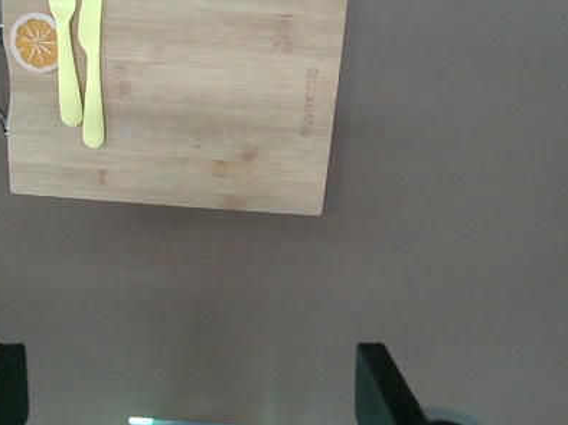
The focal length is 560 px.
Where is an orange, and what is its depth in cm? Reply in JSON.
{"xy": [32, 38], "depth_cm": 53.3}
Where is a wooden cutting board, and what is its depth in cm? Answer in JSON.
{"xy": [221, 59], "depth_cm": 54.4}
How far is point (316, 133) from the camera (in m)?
0.563
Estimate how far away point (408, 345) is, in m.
0.638
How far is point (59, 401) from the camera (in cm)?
66.4
